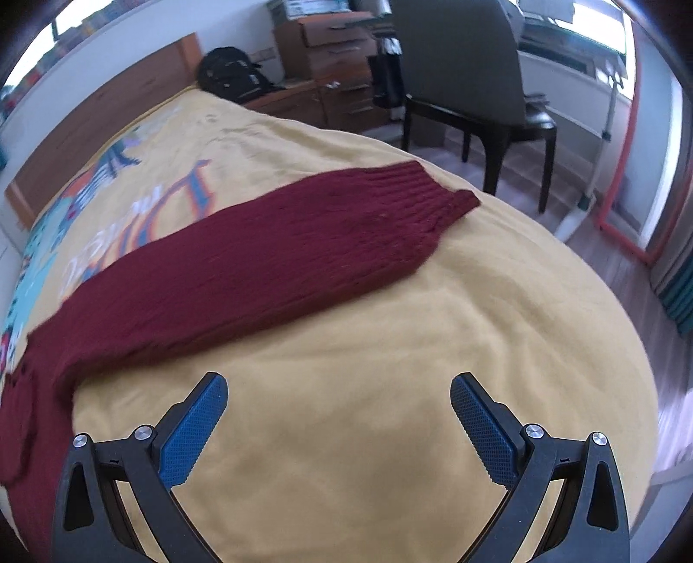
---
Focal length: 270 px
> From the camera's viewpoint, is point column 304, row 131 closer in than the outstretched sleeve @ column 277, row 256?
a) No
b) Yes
a) No
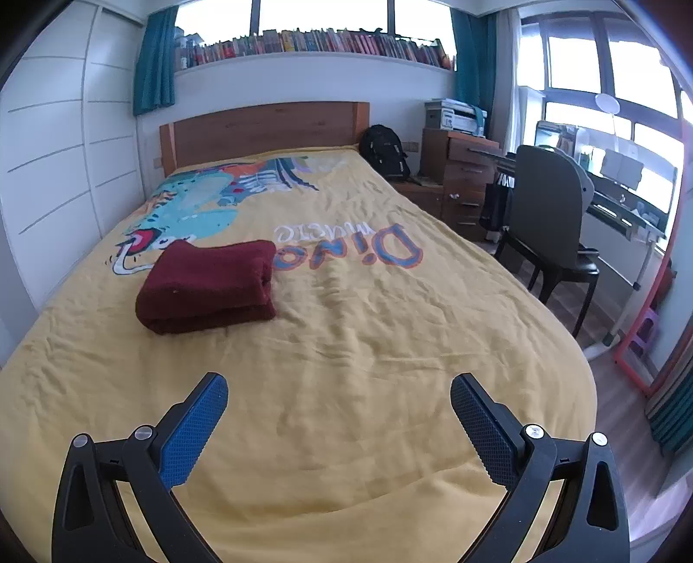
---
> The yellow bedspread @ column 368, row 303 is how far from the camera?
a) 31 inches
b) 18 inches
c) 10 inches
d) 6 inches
b) 18 inches
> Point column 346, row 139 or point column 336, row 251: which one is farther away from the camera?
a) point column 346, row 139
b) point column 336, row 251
a) point column 346, row 139
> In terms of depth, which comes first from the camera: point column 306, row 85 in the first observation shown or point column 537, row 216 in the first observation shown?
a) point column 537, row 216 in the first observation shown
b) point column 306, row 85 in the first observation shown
a) point column 537, row 216 in the first observation shown
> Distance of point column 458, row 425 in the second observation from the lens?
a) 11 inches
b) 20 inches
a) 11 inches
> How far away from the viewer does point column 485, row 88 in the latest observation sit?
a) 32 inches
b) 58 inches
b) 58 inches
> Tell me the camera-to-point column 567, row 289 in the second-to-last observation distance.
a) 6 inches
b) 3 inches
a) 6 inches
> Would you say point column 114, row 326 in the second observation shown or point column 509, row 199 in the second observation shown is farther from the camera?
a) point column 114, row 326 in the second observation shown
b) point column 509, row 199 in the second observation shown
b) point column 509, row 199 in the second observation shown
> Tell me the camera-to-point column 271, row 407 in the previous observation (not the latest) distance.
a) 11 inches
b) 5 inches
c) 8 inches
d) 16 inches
b) 5 inches
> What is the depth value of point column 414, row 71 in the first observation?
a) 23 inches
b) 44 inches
a) 23 inches
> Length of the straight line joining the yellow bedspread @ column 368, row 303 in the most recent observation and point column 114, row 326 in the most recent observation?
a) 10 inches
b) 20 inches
b) 20 inches
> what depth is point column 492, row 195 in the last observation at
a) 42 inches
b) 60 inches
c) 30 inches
b) 60 inches
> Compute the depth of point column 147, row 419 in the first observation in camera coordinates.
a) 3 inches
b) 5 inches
b) 5 inches
